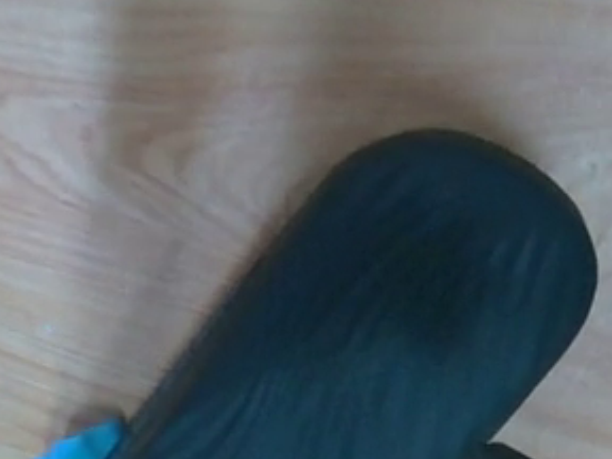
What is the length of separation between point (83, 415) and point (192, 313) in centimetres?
4.2

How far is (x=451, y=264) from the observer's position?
0.173 metres

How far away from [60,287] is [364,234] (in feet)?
0.263

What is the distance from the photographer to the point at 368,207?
0.559ft

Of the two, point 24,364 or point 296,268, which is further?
point 24,364

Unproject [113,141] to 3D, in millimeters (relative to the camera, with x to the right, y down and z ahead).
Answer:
(-42, -19, 198)

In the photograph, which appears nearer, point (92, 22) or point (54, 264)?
point (92, 22)

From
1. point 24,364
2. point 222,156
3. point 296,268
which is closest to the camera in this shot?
point 296,268

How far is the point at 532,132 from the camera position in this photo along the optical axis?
194 millimetres

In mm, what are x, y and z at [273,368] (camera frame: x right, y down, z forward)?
(-7, 28, 181)

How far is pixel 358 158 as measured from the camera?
17.4 centimetres

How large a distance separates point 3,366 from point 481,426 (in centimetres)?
11.6

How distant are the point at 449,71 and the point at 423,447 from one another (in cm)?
7.5

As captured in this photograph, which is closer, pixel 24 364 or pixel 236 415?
pixel 236 415

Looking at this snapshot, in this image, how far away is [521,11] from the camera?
186 mm

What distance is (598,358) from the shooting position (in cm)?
21.2

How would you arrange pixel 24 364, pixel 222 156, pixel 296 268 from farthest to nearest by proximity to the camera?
pixel 24 364
pixel 222 156
pixel 296 268

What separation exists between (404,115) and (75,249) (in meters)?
0.079

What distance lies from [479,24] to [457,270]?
0.049 metres

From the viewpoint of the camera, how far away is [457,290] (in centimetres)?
17.5

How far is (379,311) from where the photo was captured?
175mm

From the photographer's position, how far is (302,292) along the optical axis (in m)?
0.176

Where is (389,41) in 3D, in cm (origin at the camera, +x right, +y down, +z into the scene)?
(1.6, -3.6, 18.9)
